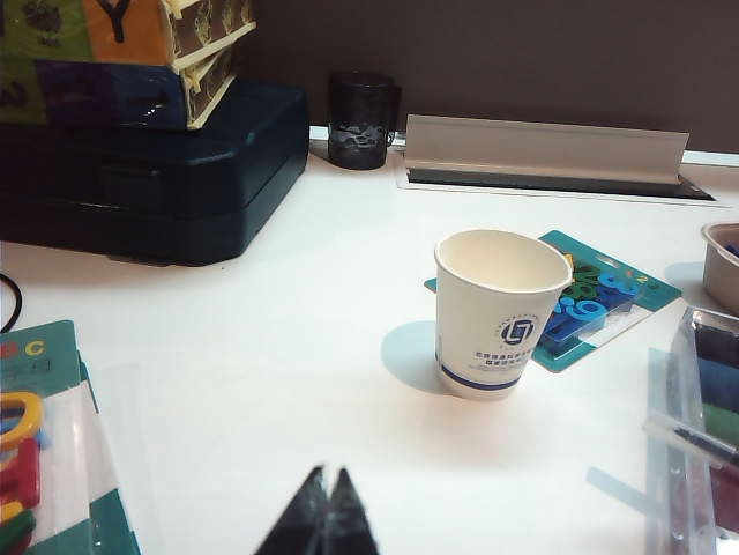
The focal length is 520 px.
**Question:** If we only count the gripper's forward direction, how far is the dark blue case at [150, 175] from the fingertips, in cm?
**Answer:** Approximately 30.1 cm

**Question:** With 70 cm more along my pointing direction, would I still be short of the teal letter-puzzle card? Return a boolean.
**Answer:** False

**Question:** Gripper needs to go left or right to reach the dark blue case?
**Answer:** Left

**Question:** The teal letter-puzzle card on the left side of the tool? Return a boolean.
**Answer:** False

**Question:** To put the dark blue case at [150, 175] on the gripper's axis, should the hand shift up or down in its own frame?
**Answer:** Down

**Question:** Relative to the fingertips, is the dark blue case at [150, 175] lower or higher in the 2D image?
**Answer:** Higher

